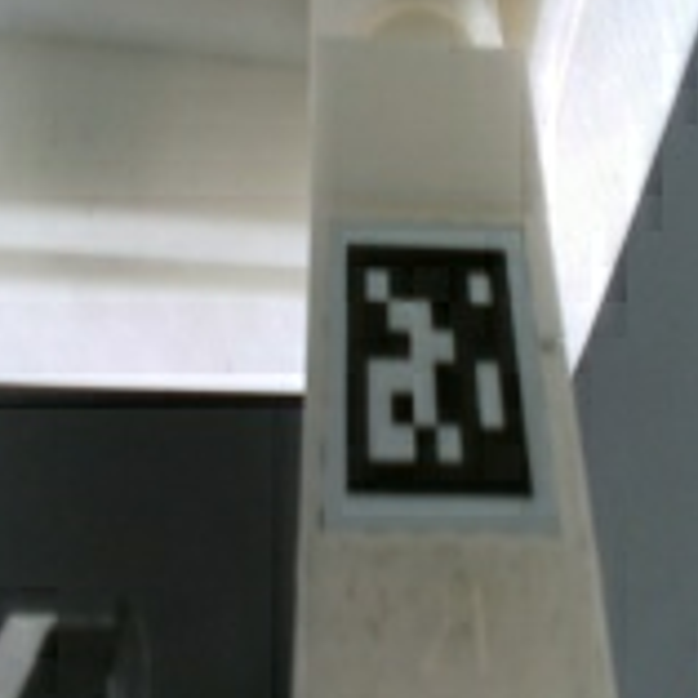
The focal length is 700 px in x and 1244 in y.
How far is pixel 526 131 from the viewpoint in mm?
96

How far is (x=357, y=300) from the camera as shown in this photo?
8.5 cm

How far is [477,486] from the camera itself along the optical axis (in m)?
0.077

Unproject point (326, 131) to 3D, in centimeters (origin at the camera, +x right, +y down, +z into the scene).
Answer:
(-0.3, -1.7, 9.5)

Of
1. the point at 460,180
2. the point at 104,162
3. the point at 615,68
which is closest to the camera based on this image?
the point at 460,180

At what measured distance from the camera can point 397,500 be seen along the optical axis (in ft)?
0.250

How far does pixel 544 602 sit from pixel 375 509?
1.8 centimetres

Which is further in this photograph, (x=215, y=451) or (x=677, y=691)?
(x=677, y=691)

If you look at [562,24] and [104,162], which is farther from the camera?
[104,162]

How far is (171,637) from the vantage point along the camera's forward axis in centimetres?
28.1

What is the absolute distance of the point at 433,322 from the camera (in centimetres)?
8.5

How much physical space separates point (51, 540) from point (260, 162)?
5.65 inches

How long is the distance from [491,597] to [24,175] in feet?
0.325

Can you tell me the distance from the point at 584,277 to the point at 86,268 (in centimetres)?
9.7

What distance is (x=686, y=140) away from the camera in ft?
0.531

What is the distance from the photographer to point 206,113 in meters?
0.139

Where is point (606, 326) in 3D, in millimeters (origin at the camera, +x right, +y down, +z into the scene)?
(73, -4, 195)

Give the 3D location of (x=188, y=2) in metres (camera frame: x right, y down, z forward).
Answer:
(-0.031, -0.038, 0.137)

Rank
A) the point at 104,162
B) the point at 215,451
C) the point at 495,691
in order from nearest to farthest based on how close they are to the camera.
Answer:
the point at 495,691, the point at 104,162, the point at 215,451

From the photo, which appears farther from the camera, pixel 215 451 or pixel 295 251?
pixel 215 451

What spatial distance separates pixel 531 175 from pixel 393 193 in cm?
1.9

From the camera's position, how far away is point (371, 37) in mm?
101

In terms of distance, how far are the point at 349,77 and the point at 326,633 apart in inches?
1.85
